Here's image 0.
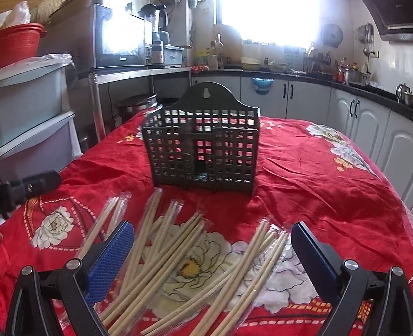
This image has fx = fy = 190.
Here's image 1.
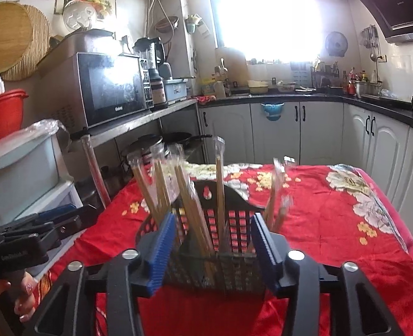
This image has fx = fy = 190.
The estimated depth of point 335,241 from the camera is 277 mm.
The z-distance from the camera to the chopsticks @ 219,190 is 245 mm.
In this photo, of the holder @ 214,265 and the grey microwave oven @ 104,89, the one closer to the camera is the holder.
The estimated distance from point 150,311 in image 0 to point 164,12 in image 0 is 1363 mm.
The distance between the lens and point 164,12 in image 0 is 899 mm.
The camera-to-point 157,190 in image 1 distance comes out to 279 mm.
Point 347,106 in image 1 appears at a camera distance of 1204 mm.
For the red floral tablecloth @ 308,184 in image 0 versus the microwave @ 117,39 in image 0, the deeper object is the microwave.
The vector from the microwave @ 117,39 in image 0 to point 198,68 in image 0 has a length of 1005 mm.
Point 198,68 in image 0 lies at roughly 1485 mm from the camera.
